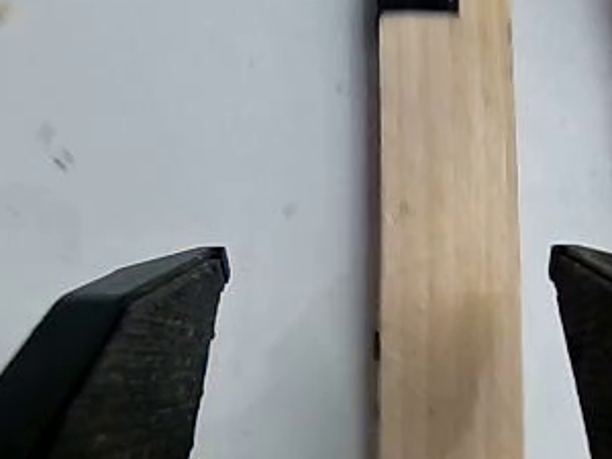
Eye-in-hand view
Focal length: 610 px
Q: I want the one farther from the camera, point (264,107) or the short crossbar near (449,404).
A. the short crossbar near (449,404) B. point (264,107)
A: B
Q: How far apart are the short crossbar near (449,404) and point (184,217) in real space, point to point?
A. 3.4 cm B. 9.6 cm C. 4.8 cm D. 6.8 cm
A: D
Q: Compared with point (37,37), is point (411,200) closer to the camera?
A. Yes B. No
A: A
